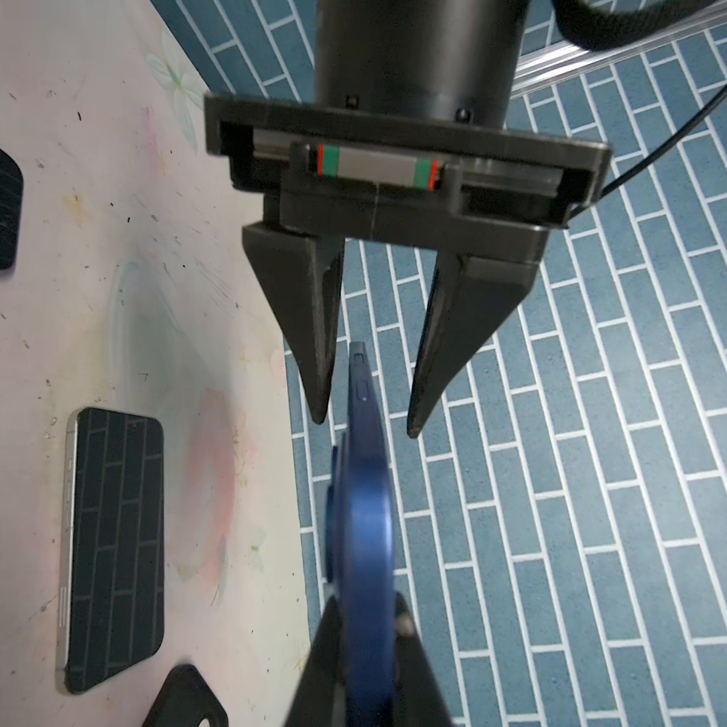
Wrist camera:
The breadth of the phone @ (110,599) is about 6.7 cm.
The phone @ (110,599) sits 24.5 cm from the camera.
